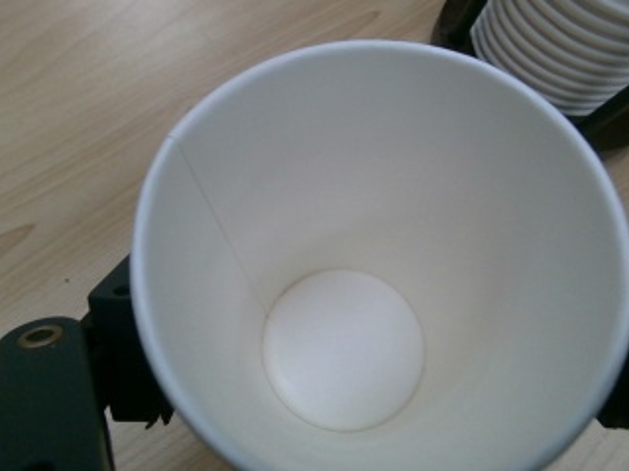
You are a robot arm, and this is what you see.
Along the viewing direction, how far away is point column 10, row 260? roughly 147 mm
the camera and point column 193, row 446 less than 300 mm apart? yes
does point column 85, row 48 exceed 100 mm in distance from the camera yes
camera to point column 138, row 452 distance pls roughly 130 mm
distance from camera to point column 91, row 46? roughly 183 mm
